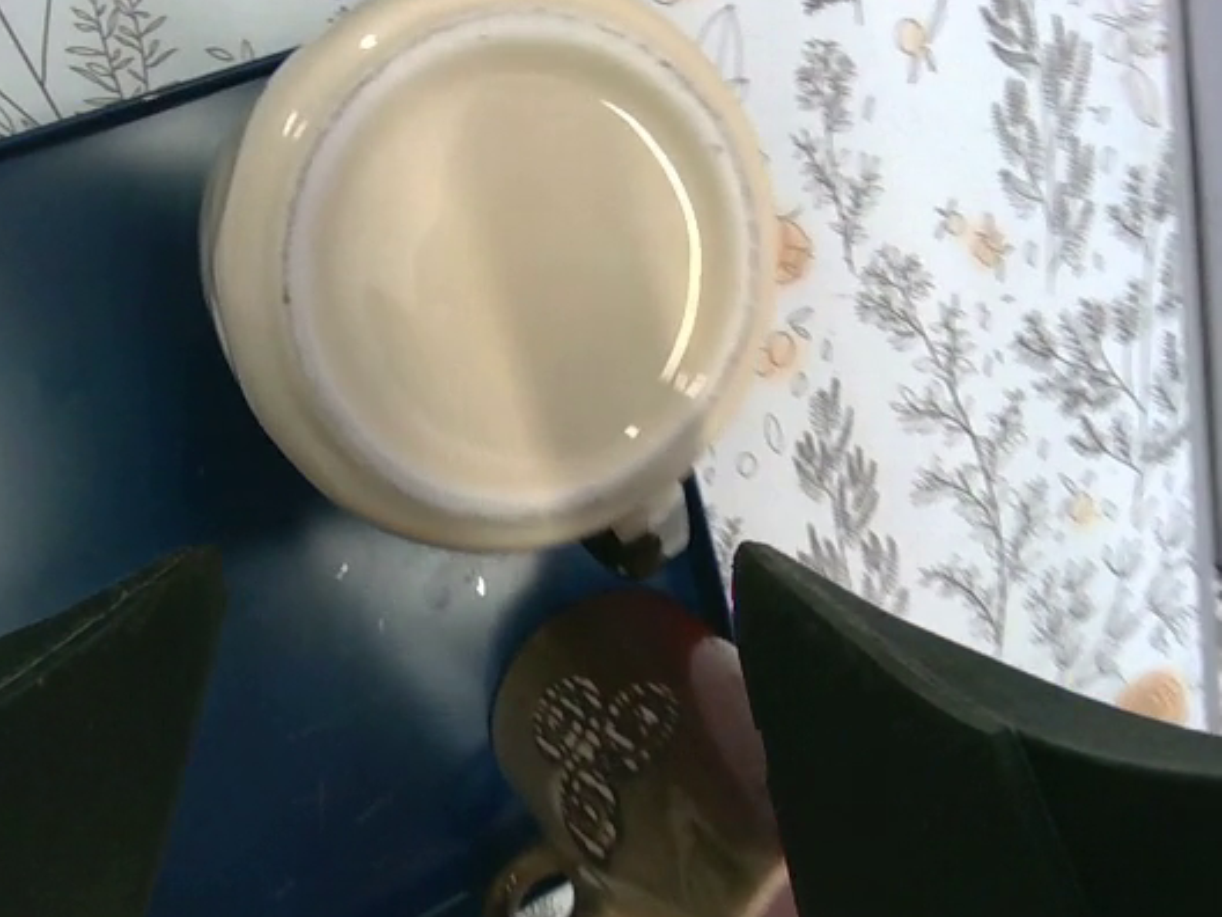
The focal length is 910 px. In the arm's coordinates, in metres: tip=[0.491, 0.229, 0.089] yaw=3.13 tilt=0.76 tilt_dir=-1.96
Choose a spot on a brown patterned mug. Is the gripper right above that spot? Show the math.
Brown patterned mug: pixel (632, 769)
Where the gripper would land: (379, 474)
Offset right in the picture ≈ 0.040 m
Offset up in the picture ≈ -0.053 m
Picture right, in the arm's axes = (cos(yaw), sin(yaw)) = (cos(3.13), sin(3.13)) = (-1.000, 0.012)
Picture up, in the arm's axes = (-sin(yaw), cos(yaw)) = (-0.012, -1.000)
Move = offset right × picture right + offset up × picture up = 0.040 × (-1.000, 0.012) + (-0.053) × (-0.012, -1.000) = (-0.039, 0.053) m
Target = tip + move = (0.491, 0.229) + (-0.039, 0.053) = (0.452, 0.282) m
Distance to move = √((-0.039)² + 0.053²) = 0.066 m
Lined up (within 0.02 m)? 0.066 ≥ 0.02, so no
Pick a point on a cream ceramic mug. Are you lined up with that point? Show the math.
Cream ceramic mug: pixel (494, 262)
Where the gripper would land: (379, 474)
Offset right in the picture ≈ -0.004 m
Offset up in the picture ≈ 0.048 m
Picture right, in the arm's axes = (cos(yaw), sin(yaw)) = (cos(3.13), sin(3.13)) = (-1.000, 0.012)
Picture up, in the arm's axes = (-sin(yaw), cos(yaw)) = (-0.012, -1.000)
Move = offset right × picture right + offset up × picture up = -0.004 × (-1.000, 0.012) + 0.048 × (-0.012, -1.000) = (0.003, -0.048) m
Target = tip + move = (0.491, 0.229) + (0.003, -0.048) = (0.494, 0.181) m
Distance to move = √(0.003² + (-0.048)²) = 0.048 m
Lined up (within 0.02 m)? 0.048 ≥ 0.02, so no
